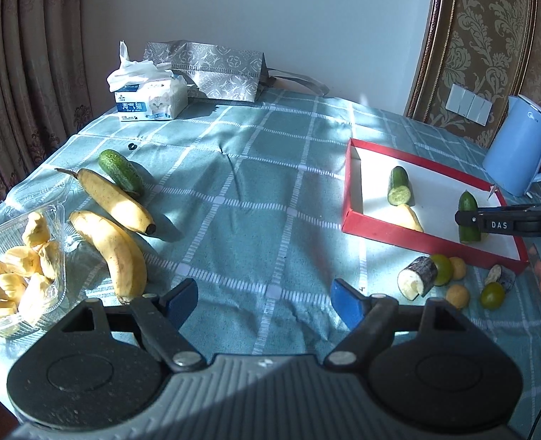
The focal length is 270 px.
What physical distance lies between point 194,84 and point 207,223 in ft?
1.284

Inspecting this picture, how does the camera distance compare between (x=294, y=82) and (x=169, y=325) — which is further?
(x=294, y=82)

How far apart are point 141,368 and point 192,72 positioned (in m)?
0.603

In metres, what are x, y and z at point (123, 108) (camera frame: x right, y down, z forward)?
(-0.300, -0.227, 0.445)

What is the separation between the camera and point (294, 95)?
62.2cm

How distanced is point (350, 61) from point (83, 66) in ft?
3.479

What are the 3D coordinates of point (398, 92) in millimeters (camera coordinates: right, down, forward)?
(396, -391, 676)

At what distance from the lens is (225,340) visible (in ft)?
0.653

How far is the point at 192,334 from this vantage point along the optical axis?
19.8cm

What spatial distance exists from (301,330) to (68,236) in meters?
0.280

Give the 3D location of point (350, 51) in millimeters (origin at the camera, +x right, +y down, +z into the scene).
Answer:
(237, -493, 640)

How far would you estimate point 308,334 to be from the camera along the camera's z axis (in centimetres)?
20.8

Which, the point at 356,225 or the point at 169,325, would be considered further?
the point at 356,225

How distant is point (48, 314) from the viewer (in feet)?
0.563

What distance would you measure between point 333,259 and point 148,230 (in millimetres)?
192

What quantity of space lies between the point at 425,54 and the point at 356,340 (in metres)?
0.795

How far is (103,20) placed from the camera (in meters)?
0.650

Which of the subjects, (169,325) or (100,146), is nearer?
(169,325)

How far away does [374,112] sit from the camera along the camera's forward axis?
2.006 ft

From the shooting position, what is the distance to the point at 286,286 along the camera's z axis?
0.240 metres

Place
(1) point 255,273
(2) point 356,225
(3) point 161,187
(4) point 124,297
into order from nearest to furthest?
(4) point 124,297
(1) point 255,273
(2) point 356,225
(3) point 161,187

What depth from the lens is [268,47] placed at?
0.685 meters

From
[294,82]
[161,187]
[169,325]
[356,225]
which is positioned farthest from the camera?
[294,82]
